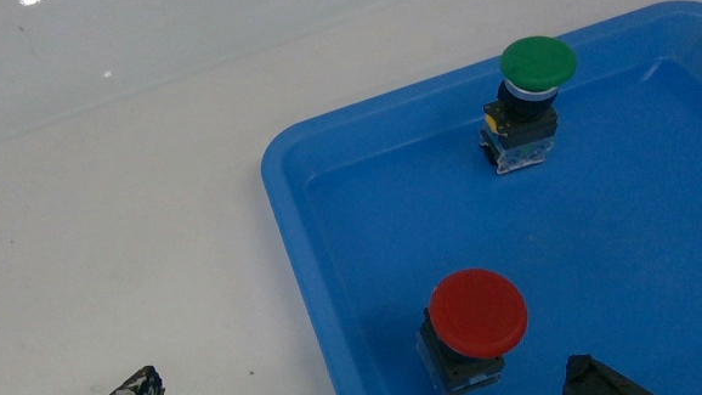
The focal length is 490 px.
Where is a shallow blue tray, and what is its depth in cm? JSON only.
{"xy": [390, 201], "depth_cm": 32.0}
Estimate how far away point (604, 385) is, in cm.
9.2
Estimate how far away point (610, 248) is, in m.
0.28
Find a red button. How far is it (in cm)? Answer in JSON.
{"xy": [479, 316], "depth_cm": 19.7}
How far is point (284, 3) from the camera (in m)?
0.42
